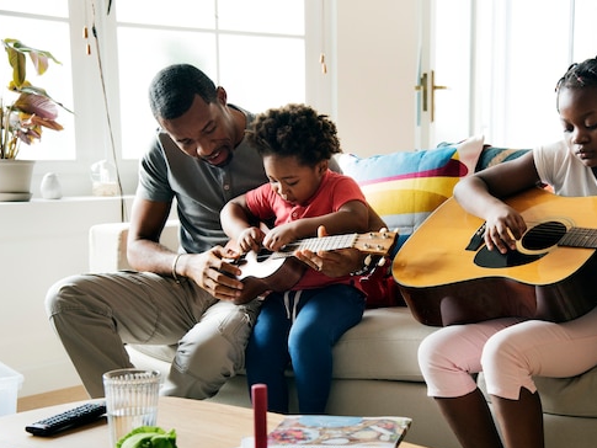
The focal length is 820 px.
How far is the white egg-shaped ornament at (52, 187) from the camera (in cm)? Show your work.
Edge pixels: (51, 172), (51, 199)
Physical size across the view ≈ 9.7 cm
Apparent size = 199 − 172 = 27 px
Depth = focal length × physical size ÷ apparent size = 820 × 9.7 ÷ 27 = 294.6 cm
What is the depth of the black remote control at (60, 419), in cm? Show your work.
Edge pixels: (29, 433), (106, 406)
Physical size across the view ≈ 13.1 cm
Apparent size = √((106 − 29)² + (433 − 406)²) = 82 px
Depth = focal length × physical size ÷ apparent size = 820 × 13.1 ÷ 82 = 131.0 cm
